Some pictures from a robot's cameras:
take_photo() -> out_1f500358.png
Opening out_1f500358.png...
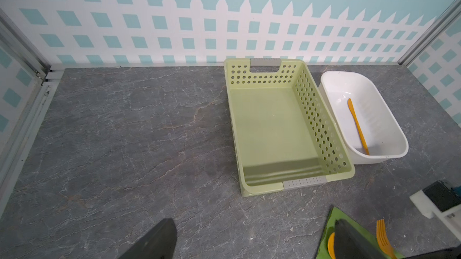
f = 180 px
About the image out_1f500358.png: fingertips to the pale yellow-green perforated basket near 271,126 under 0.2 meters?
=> Nope
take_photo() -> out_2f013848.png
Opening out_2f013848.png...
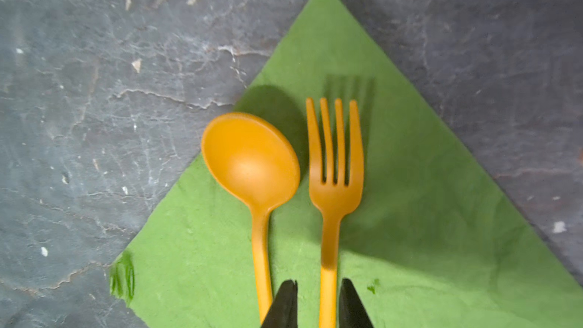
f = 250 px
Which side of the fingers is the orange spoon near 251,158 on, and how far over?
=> For the orange spoon near 251,158: 0.025 meters left.
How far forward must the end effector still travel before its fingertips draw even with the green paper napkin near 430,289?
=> 0.009 meters forward.
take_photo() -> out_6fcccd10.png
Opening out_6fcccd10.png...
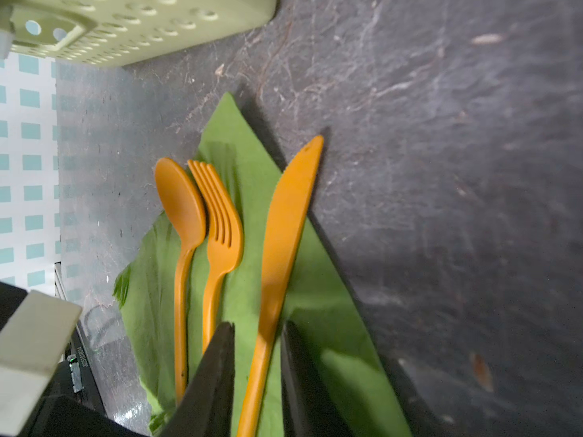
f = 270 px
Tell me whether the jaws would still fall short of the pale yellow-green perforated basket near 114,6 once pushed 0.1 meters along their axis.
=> Nope
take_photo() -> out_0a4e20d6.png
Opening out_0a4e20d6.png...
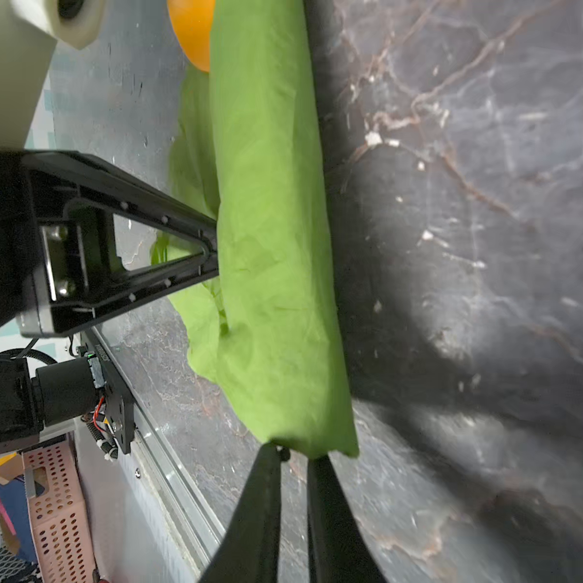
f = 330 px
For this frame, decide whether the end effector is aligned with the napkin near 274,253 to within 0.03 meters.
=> Nope
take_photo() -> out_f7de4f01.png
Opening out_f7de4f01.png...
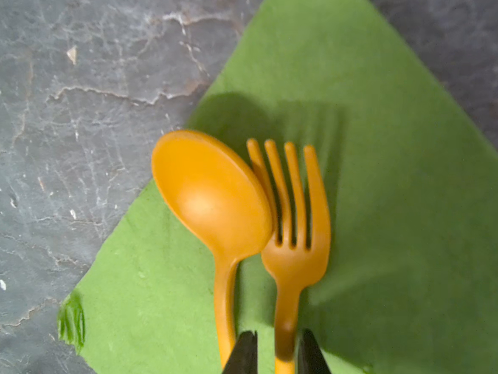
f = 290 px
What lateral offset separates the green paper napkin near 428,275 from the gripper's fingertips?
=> That's 0.043 meters right.
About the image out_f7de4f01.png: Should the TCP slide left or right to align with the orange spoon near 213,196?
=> I'm going with left.
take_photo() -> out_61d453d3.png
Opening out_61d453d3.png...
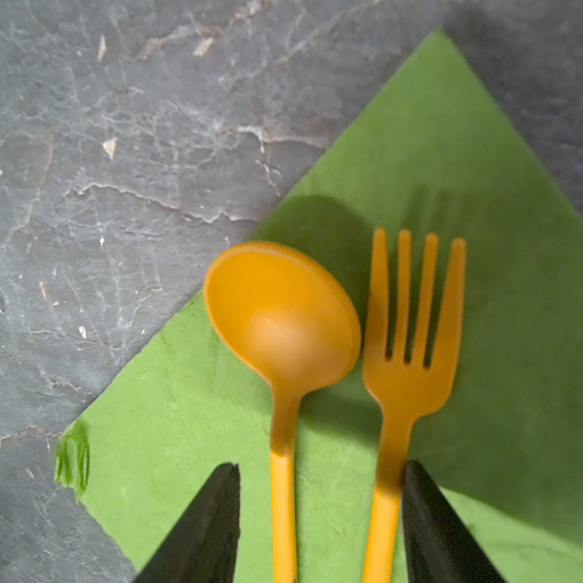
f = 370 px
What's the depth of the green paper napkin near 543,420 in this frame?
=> Estimated at 0.085 meters.
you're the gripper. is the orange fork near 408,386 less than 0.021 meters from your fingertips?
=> Nope
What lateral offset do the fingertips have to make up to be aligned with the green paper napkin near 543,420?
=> 0.053 meters right, approximately.
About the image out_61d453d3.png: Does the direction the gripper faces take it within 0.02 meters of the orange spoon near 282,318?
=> Nope
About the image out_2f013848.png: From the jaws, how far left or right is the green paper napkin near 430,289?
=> Approximately 0.049 meters right.
